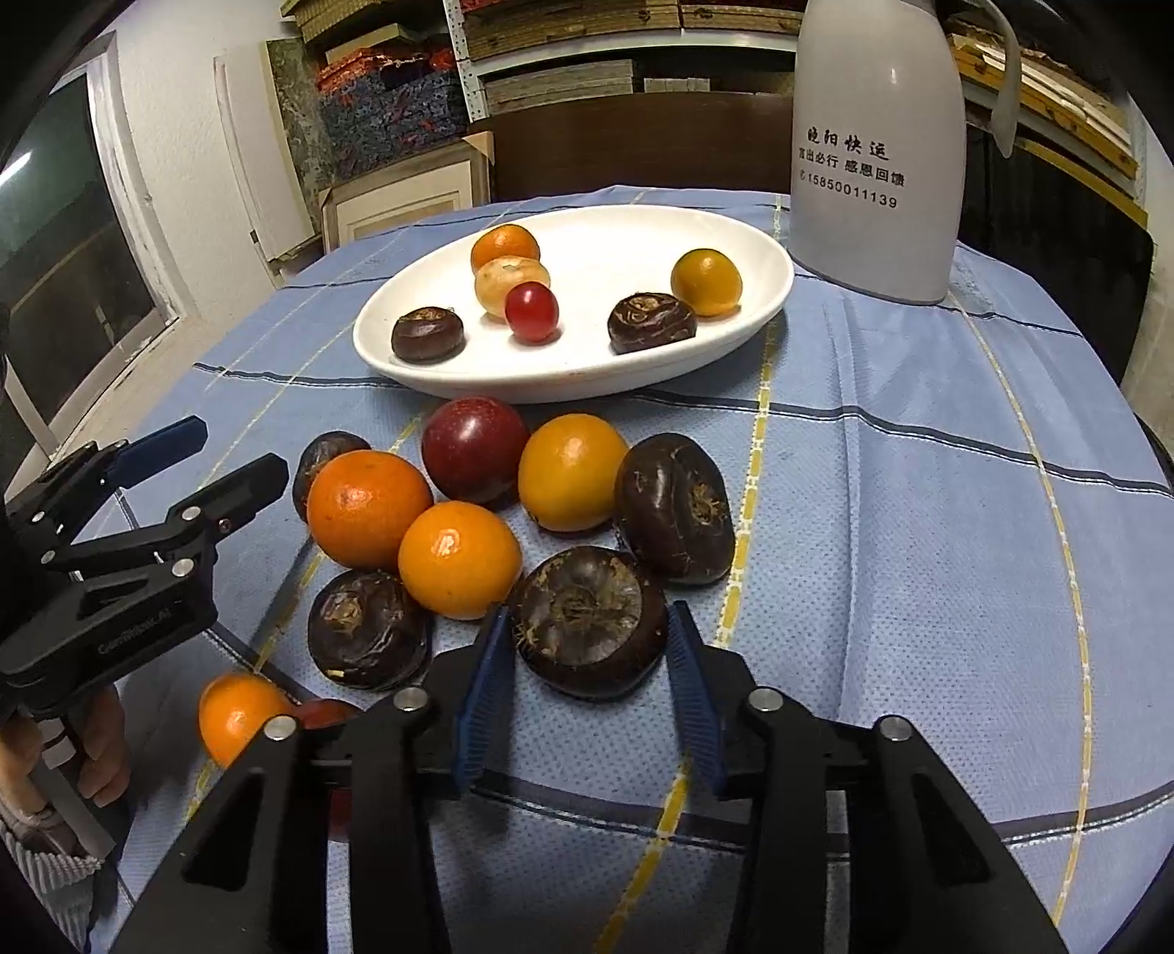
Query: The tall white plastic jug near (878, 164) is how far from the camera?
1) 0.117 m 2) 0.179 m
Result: 2
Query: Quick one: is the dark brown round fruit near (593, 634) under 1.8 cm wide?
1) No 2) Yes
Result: 1
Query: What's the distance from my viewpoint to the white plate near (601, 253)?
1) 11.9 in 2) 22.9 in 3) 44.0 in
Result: 1
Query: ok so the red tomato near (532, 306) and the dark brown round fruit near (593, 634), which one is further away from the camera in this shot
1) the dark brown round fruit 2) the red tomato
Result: 2
